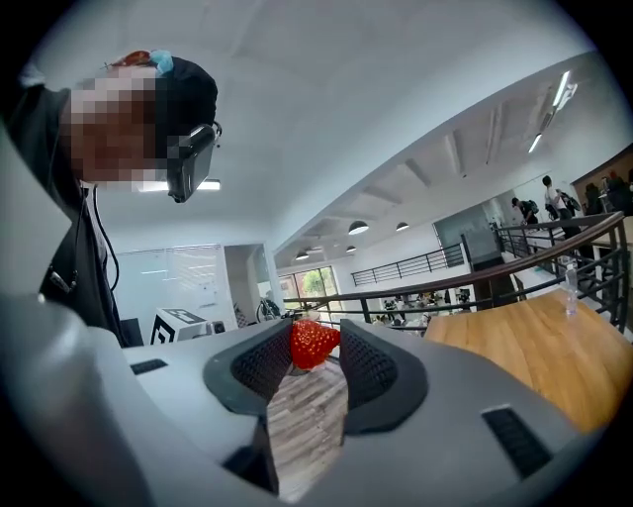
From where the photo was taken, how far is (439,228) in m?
5.123

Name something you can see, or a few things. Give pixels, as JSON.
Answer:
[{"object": "red strawberry", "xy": [313, 342]}, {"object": "black railing", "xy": [444, 288]}, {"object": "wooden table", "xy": [525, 346]}]

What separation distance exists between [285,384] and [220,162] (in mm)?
3684

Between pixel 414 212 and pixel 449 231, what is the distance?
64.17 inches

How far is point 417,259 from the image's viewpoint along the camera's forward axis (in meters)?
5.768

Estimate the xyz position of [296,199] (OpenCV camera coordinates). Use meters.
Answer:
(-0.352, -0.891, 2.538)

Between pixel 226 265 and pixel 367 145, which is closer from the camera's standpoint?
pixel 367 145

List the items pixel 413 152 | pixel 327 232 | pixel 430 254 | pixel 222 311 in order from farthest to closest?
pixel 327 232
pixel 430 254
pixel 222 311
pixel 413 152

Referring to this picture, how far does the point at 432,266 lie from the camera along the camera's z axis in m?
5.305

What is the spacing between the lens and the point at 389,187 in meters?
4.537

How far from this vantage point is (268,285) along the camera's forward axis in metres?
3.317

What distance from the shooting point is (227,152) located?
2.096 meters

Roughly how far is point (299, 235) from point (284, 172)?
132.4cm

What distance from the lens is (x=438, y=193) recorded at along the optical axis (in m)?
4.670

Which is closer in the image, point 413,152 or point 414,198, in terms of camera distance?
point 413,152

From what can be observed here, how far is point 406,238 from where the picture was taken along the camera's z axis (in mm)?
6092

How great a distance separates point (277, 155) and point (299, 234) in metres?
1.578

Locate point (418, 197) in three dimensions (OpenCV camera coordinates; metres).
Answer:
(4.223, -2.170, 5.277)
